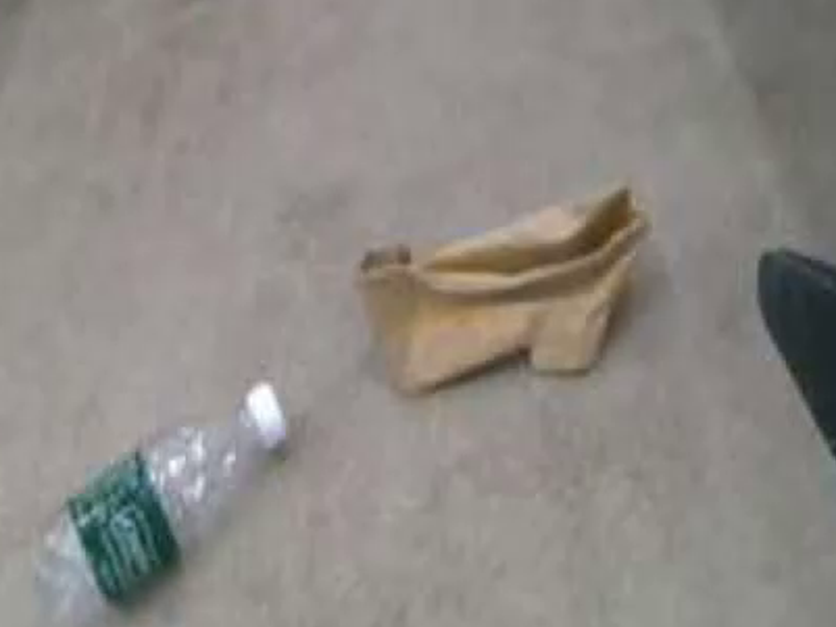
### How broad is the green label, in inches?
2.1 inches

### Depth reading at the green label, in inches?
25.0 inches

